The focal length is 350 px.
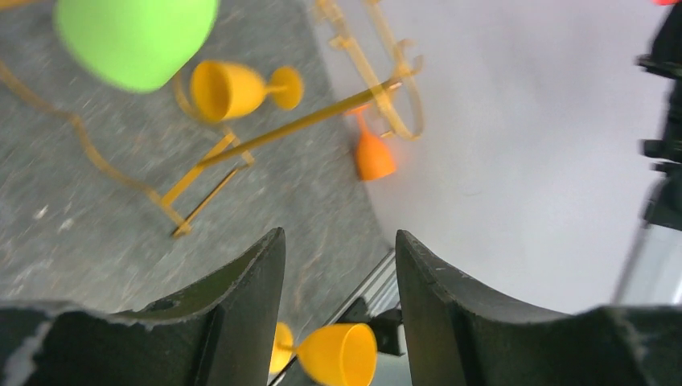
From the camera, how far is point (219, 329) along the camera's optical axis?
0.221 feet

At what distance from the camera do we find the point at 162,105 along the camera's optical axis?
47.6 cm

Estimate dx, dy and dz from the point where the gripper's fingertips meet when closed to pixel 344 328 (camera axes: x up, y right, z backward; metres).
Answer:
(-0.160, -0.001, -0.311)

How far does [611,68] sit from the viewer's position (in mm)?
587

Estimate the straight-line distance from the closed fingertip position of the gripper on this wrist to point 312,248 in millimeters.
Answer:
529

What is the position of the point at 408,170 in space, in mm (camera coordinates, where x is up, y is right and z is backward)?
(56, 148, -838)

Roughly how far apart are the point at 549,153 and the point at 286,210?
0.519m

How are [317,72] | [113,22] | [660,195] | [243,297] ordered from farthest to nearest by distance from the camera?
[317,72]
[660,195]
[113,22]
[243,297]

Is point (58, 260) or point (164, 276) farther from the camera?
point (164, 276)

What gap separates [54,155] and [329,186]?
0.467 m

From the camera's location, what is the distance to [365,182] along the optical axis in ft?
2.825

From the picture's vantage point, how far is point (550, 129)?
0.662m

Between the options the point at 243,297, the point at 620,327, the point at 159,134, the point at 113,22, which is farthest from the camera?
the point at 159,134

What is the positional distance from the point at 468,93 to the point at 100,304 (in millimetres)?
702

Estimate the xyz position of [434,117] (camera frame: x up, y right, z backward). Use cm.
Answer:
(17.0, 19.4, -76.5)

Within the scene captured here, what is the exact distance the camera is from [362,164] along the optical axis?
0.823 metres

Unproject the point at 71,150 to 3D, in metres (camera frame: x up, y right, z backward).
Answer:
(0.048, -0.306, -0.382)

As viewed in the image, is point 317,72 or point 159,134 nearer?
point 159,134

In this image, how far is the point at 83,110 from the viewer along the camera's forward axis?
398 mm

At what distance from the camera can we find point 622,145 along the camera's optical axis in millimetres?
612

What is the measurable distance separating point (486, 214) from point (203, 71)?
0.630 meters

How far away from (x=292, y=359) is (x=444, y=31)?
2.239 ft

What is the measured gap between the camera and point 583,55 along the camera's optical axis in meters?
0.600

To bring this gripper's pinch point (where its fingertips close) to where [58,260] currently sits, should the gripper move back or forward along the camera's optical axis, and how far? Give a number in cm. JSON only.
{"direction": "forward", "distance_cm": 20.7}

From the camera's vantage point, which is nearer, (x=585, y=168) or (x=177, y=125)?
(x=177, y=125)

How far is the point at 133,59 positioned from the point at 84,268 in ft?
0.854

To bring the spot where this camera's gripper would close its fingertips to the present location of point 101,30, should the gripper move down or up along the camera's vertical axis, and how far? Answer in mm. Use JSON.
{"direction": "up", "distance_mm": 124}
